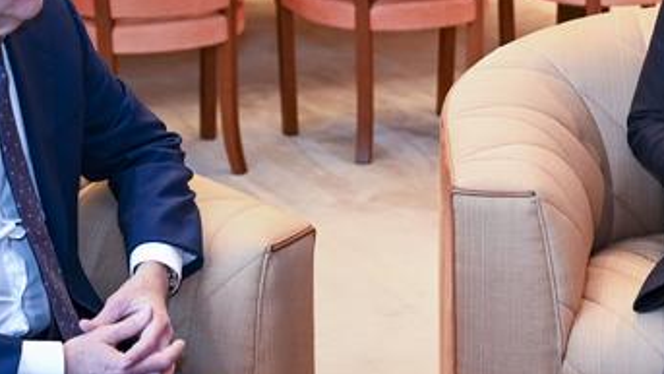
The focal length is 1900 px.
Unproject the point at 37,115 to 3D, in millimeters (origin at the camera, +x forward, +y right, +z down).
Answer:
(2601, -403, -98)

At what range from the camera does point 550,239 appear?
2900 mm

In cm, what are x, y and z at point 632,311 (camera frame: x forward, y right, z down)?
(297, 47, 19)

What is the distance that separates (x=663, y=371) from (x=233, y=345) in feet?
2.24

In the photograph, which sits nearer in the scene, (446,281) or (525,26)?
(446,281)

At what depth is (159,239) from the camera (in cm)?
267

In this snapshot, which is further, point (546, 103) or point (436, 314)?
point (436, 314)

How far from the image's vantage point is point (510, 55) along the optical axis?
3429 millimetres

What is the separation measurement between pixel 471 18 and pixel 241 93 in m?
0.98

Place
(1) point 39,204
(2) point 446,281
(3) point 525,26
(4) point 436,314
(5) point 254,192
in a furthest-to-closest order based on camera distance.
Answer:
(3) point 525,26 → (5) point 254,192 → (4) point 436,314 → (2) point 446,281 → (1) point 39,204

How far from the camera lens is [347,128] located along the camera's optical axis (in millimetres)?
5673

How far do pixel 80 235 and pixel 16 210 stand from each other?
11.6 inches

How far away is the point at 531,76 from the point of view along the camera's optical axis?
336cm

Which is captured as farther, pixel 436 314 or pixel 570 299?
pixel 436 314

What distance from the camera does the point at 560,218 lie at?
2.92 m

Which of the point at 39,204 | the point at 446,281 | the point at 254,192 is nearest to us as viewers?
the point at 39,204

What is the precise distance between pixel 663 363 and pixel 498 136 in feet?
1.48

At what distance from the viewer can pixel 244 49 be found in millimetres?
6635

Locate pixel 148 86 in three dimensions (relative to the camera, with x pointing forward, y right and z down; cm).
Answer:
(622, -60, -33)

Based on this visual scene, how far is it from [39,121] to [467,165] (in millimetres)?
715

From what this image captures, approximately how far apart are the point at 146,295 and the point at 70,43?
39 centimetres

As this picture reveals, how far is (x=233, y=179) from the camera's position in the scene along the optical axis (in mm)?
5231

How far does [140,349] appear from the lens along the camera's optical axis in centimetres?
251
